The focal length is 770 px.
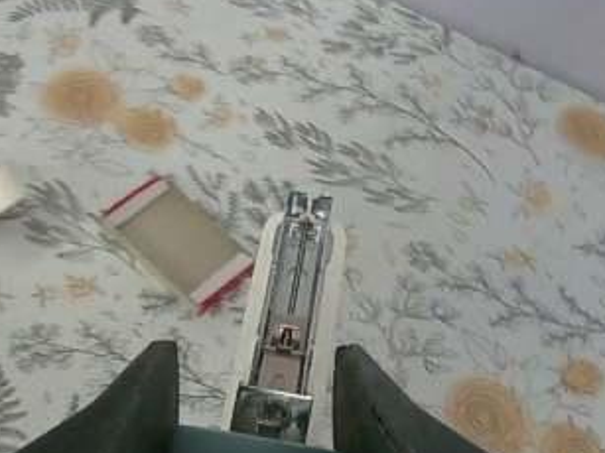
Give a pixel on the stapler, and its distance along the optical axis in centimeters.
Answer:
(282, 304), 16.4 centimeters

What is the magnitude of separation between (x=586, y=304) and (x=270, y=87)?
20.3 cm

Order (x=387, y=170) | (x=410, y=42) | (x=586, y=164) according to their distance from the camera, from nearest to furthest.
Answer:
(x=387, y=170) → (x=586, y=164) → (x=410, y=42)

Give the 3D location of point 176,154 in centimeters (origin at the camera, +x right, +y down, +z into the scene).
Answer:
(-6.6, -3.7, 40.0)

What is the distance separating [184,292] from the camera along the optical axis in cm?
34.9

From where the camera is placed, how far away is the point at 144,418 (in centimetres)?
10.5

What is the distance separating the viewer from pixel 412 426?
100mm

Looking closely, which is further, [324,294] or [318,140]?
[318,140]

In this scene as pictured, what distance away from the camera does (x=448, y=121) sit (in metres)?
0.45

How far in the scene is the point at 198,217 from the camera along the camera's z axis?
0.37 m

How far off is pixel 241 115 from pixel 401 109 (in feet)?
0.30

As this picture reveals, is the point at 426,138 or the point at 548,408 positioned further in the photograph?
the point at 426,138

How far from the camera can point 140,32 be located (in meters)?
0.45

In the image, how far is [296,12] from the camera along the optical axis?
47.8cm

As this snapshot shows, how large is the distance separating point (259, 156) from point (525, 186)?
0.481 feet

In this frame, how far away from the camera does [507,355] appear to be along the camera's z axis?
0.37 m

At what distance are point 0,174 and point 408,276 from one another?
0.642 ft

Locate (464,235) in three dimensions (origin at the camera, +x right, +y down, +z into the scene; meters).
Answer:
(0.083, 0.005, 0.403)
